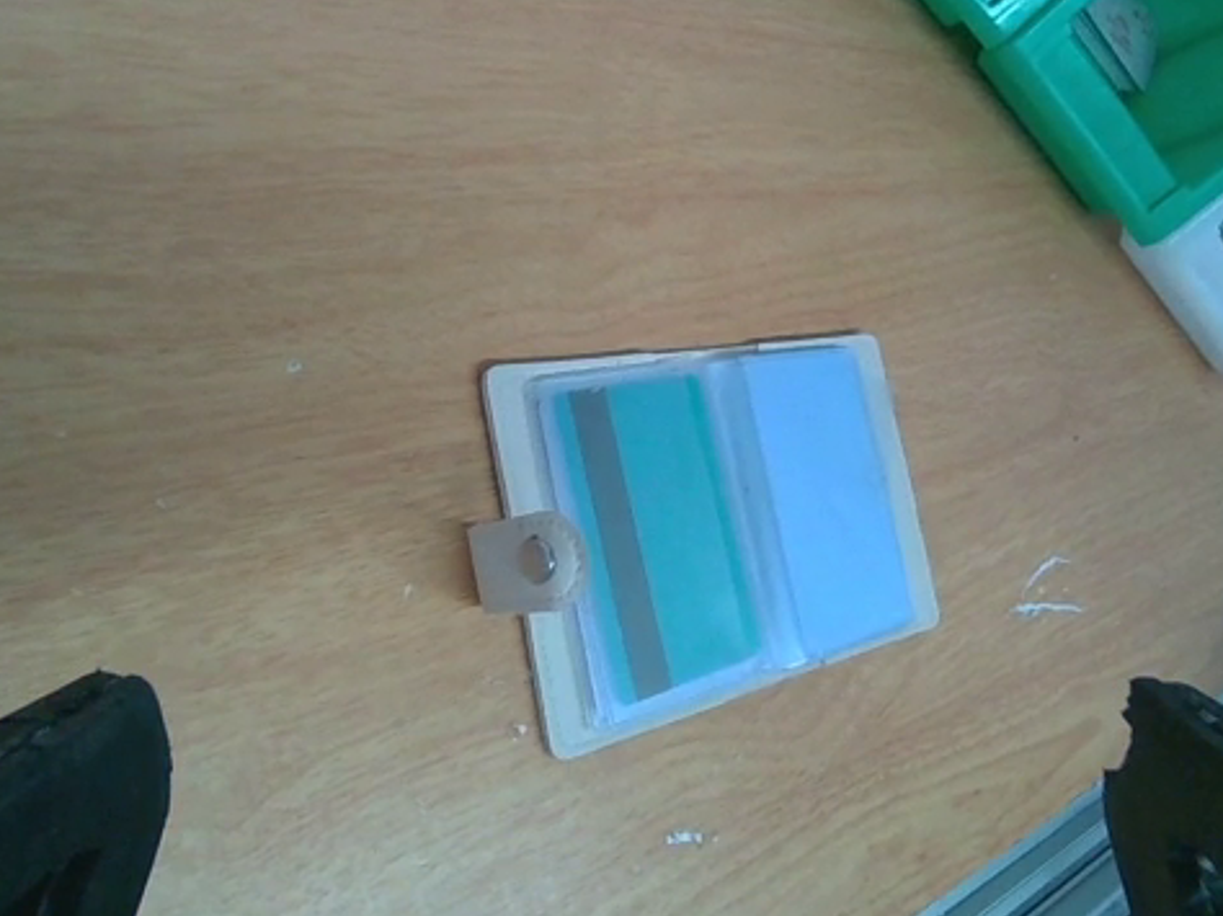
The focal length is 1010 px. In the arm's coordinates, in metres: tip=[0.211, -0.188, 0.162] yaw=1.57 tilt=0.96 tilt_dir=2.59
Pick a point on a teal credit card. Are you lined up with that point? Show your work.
Teal credit card: pixel (674, 610)
Going straight down, the gripper lands at: (203, 712)
Gap right in the image ≈ 0.121 m
Gap up in the image ≈ 0.029 m
Image right, in the arm's axes = (cos(yaw), sin(yaw)) = (cos(1.57), sin(1.57)) = (0.001, 1.000)
Image up, in the arm's axes = (-sin(yaw), cos(yaw)) = (-1.000, 0.001)
Move = gap right × image right + gap up × image up = 0.121 × (0.001, 1.000) + 0.029 × (-1.000, 0.001) = (-0.029, 0.121) m
Target = tip + move = (0.211, -0.188) + (-0.029, 0.121) = (0.182, -0.067) m
Distance to move = √((-0.029)² + 0.121²) = 0.124 m
Lined up (within 0.02 m)? 0.124 ≥ 0.02, so no
